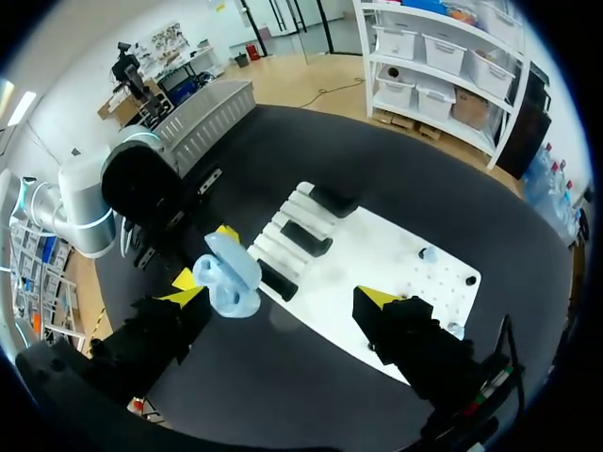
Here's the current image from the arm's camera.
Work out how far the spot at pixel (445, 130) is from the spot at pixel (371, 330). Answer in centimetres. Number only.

162.7

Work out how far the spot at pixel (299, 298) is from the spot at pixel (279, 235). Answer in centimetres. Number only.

8.7

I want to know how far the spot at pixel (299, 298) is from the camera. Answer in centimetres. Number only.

21.8

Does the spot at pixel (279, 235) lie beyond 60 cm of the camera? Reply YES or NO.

NO

